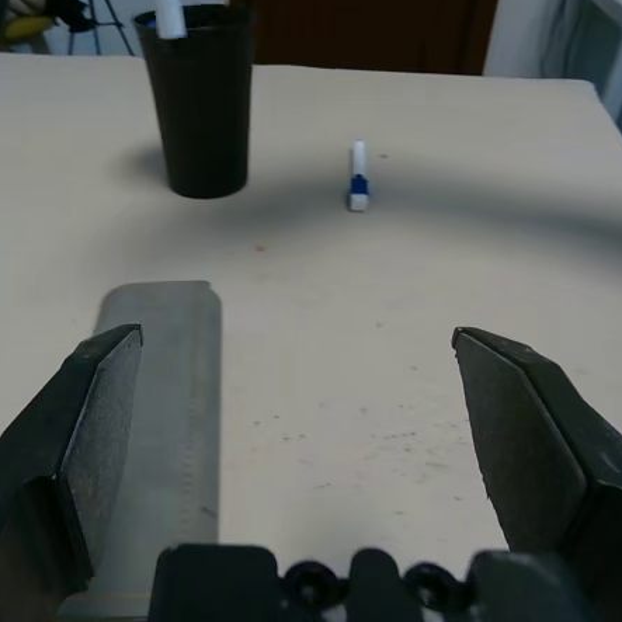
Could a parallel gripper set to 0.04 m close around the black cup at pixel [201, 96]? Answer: no
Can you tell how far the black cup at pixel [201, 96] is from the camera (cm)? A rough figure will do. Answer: around 34 cm
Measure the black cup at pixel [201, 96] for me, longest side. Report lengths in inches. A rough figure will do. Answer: around 5 in
